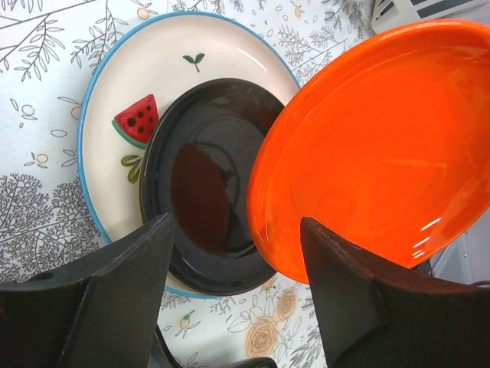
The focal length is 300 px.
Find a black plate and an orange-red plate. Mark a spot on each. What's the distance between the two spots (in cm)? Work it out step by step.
Black plate: at (199, 191), depth ≈ 19.9 cm
Orange-red plate: at (376, 146), depth ≈ 15.2 cm
Difference across the image ≈ 9.9 cm
Depth difference = 19.9 − 15.2 = 4.7 cm
Straight-line distance = √(difference across the image² + depth difference²) = √(9.9² + 4.7²) = 11.0 cm
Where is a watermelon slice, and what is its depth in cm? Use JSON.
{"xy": [138, 122], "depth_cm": 19.2}
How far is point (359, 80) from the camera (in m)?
0.12
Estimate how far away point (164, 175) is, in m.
0.18
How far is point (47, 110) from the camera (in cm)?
17.7
